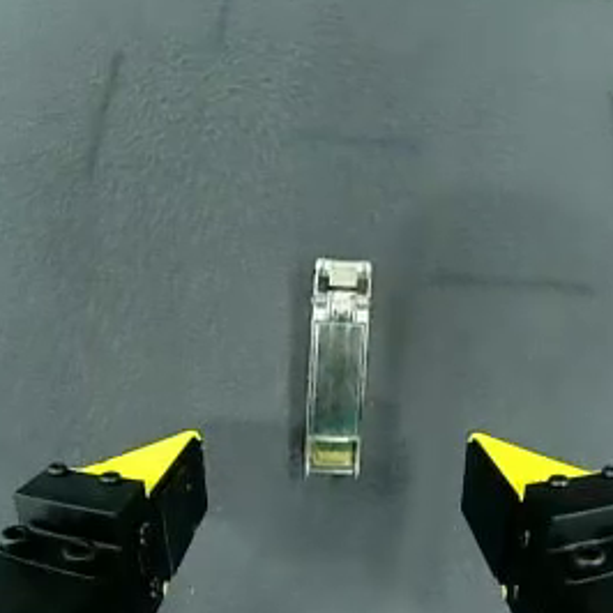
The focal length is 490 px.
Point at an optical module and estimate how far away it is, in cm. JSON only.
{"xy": [337, 367], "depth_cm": 12.6}
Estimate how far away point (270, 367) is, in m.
0.13
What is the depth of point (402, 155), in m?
0.14
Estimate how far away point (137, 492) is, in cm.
7.2
